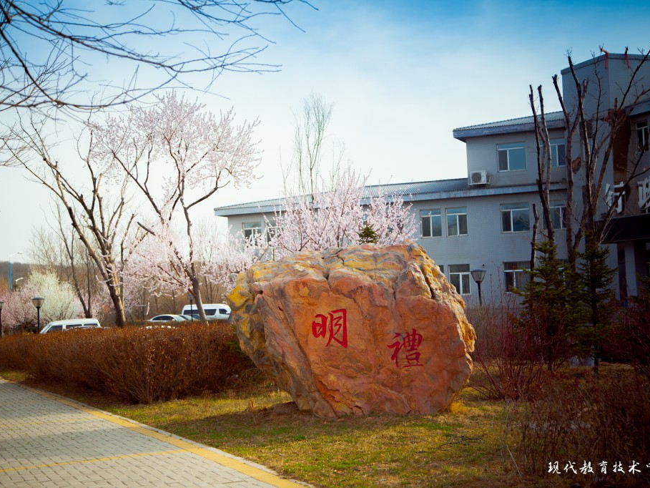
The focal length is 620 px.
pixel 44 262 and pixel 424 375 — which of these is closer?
pixel 424 375

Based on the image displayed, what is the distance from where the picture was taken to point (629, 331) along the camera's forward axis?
9.97 metres

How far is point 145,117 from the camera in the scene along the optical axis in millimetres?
20268

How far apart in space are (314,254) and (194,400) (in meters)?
4.01

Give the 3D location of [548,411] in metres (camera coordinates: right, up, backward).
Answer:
(2.09, -1.56, -5.74)

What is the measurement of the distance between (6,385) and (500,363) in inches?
535

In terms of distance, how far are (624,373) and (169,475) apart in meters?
7.75

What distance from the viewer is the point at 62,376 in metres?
15.0

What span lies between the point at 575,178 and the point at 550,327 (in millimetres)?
15823

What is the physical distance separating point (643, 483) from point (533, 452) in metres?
1.08

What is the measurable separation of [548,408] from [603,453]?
70 centimetres

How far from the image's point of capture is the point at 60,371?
15.0 metres

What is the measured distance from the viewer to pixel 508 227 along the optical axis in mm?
28810

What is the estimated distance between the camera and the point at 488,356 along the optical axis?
41.4 ft

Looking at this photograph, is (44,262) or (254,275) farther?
(44,262)

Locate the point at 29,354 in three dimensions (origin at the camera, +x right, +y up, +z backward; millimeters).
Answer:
(-8260, -3091, -17409)

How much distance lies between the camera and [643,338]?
9552 millimetres

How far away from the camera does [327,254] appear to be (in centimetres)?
1026

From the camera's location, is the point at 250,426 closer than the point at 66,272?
Yes

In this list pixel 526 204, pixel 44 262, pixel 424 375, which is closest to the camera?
pixel 424 375

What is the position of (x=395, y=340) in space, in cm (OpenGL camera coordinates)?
(103, -139, -895)

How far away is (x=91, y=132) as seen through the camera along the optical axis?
20244 millimetres

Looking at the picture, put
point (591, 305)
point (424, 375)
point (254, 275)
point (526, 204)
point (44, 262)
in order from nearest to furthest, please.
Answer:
point (424, 375) → point (254, 275) → point (591, 305) → point (526, 204) → point (44, 262)
